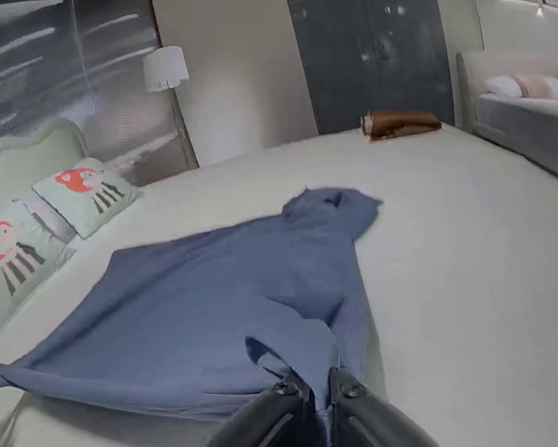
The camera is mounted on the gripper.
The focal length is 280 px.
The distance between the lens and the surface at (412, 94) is 2.44 m.
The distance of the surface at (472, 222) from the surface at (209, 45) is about 3.03 m.
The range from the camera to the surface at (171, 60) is 1.97 m.
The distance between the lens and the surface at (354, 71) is 2.46 m.
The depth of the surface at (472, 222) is 0.34 m.
